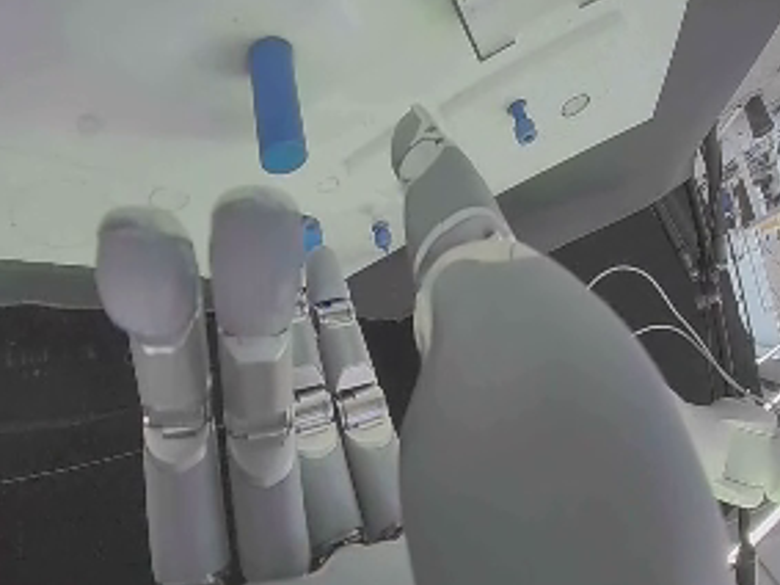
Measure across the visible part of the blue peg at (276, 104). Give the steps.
Physical size ≈ 4.4 cm
Endpoints: (268, 36), (285, 173)
Apparent size = √((285 − 268)² + (173 − 36)²) = 138 px
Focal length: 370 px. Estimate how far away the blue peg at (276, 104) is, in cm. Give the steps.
Depth = focal length × physical size ÷ apparent size = 370 × 4.4 ÷ 138 = 11.8 cm
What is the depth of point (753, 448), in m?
0.37
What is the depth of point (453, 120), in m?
0.21
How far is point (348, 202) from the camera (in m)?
0.26
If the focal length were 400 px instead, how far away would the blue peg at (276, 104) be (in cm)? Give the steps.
Depth = focal length × physical size ÷ apparent size = 400 × 4.4 ÷ 138 = 12.8 cm
